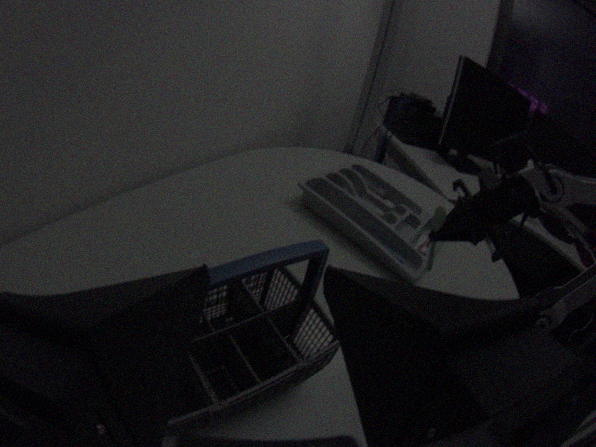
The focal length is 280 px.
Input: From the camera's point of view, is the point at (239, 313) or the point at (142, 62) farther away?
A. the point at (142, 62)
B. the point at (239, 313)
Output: A
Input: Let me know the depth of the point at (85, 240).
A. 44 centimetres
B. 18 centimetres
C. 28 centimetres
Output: A
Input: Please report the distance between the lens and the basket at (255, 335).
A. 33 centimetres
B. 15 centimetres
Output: A
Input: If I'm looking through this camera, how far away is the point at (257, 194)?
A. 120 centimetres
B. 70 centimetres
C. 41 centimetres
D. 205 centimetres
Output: B
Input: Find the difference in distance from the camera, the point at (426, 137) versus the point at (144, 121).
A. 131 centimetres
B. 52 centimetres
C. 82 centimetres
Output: C
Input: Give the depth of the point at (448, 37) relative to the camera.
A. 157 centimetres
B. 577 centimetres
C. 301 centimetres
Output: A
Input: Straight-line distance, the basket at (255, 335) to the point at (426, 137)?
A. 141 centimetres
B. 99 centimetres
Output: A
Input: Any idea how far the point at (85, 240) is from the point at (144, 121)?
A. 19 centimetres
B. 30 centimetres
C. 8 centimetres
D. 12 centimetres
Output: B
